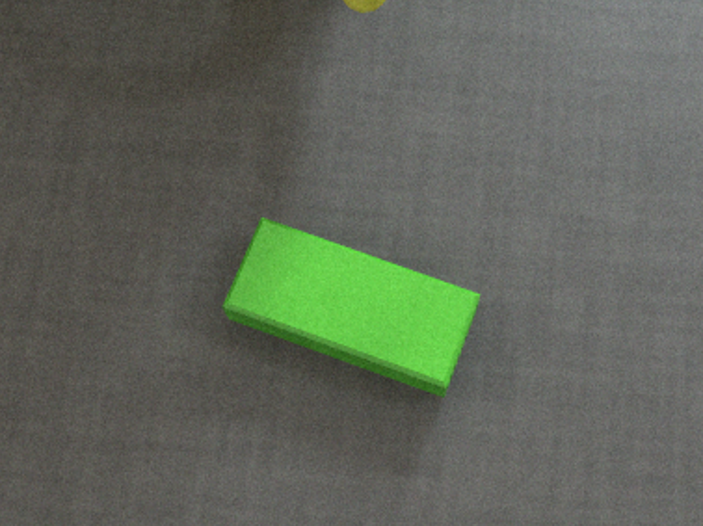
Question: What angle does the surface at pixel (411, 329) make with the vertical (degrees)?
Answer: 90 degrees.

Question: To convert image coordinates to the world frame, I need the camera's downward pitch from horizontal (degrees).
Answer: 71 degrees.

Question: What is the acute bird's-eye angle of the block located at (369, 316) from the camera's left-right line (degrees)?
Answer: 21 degrees.

